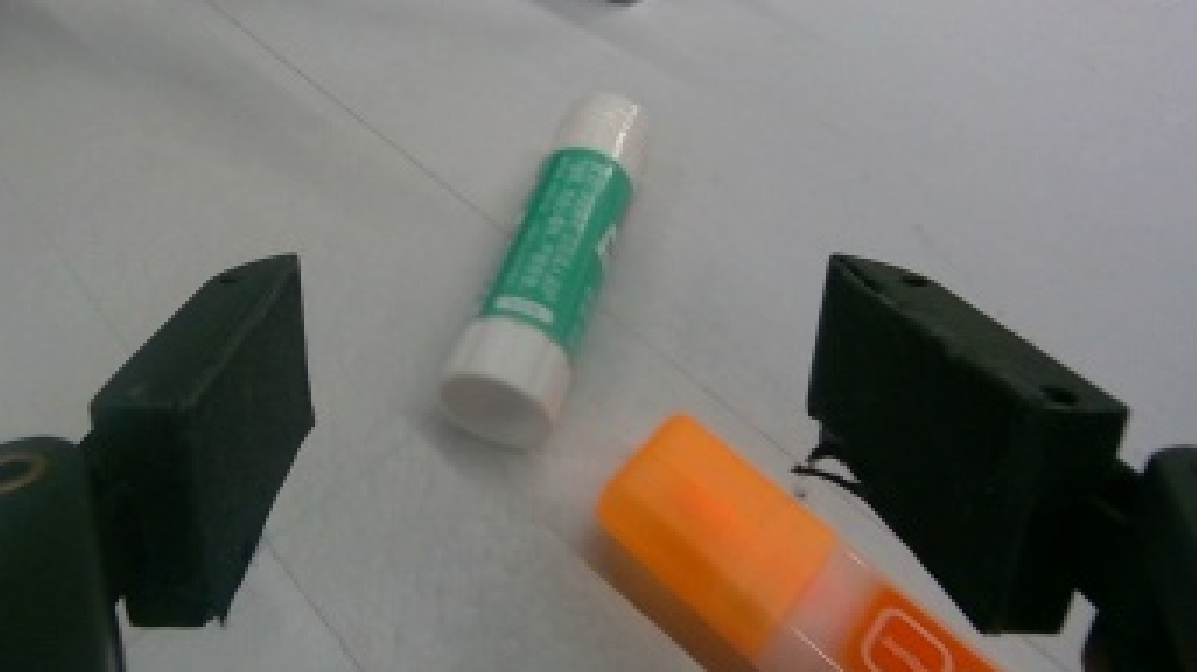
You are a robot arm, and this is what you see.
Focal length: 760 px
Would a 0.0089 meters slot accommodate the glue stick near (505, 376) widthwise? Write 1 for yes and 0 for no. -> 0
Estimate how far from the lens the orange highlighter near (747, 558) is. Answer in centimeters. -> about 13.0 centimeters
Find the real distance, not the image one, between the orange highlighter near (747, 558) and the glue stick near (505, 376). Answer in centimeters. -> about 5.3 centimeters
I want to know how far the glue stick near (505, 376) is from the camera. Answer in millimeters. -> about 146 millimeters
